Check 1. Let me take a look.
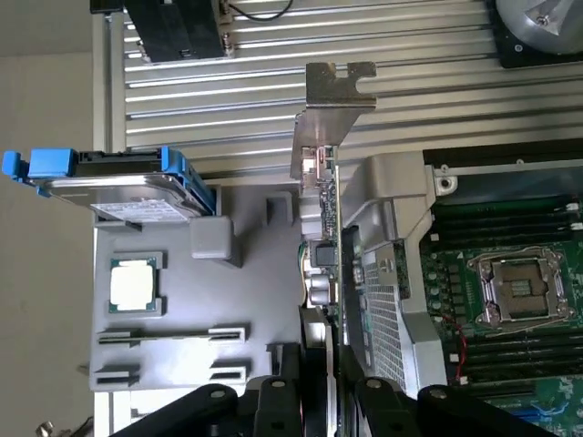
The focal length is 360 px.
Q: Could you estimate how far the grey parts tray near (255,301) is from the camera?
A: ~37.4 cm
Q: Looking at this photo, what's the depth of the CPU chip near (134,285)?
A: ~36.0 cm
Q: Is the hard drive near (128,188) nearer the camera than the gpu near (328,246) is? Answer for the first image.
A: Nope
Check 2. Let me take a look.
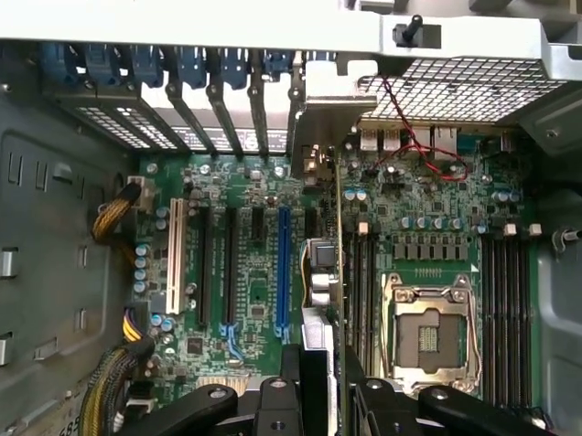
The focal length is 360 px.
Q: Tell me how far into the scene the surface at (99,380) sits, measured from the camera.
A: ~19.6 cm
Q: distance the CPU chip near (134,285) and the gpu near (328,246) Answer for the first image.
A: ~28.1 cm
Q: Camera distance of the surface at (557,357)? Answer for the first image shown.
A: ~34.6 cm
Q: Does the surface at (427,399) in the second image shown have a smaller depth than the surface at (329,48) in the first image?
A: Yep
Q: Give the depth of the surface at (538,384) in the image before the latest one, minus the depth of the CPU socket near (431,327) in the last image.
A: 6.4 cm
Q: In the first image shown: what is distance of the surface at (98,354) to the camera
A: ~35.9 cm
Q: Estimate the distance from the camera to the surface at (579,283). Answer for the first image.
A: ~36.3 cm
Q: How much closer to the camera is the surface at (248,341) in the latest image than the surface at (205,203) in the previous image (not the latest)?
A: 5.3 cm
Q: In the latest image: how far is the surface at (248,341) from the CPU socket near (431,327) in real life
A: ~14.4 cm
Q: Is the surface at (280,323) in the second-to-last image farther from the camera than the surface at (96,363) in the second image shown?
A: Yep
